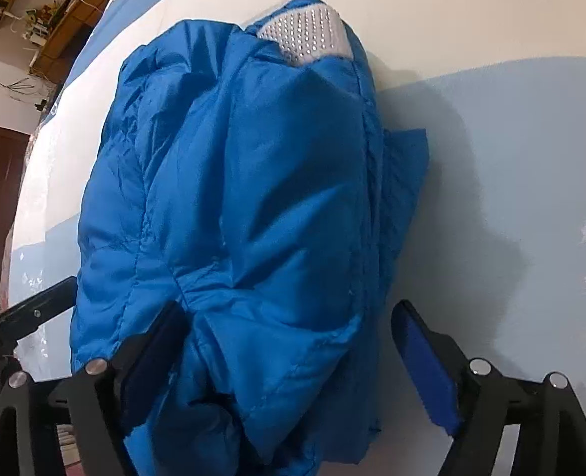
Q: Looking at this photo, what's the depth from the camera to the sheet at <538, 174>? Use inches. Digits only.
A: 5.0
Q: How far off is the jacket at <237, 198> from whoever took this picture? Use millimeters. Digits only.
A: 97
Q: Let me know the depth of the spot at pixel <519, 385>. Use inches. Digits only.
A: 2.6
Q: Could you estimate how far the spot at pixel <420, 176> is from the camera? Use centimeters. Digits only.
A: 14.7
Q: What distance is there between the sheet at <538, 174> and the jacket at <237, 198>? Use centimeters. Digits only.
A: 15.6
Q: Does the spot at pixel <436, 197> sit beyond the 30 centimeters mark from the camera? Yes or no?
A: no
